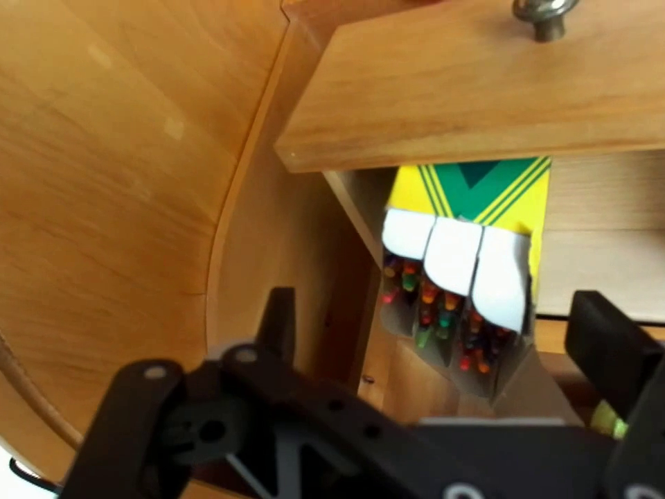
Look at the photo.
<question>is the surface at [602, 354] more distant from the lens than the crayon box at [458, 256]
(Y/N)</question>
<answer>N.</answer>
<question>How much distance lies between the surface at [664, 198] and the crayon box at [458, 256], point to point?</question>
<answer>14.8 cm.</answer>
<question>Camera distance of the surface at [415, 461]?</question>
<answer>7.5 cm.</answer>
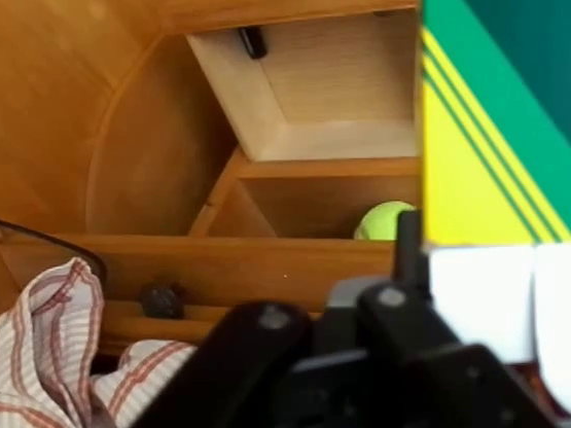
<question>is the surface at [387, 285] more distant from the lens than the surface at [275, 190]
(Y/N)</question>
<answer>N.</answer>
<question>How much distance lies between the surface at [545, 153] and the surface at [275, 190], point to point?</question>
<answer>47.7 cm.</answer>
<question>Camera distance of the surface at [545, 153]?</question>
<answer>13.9 cm.</answer>
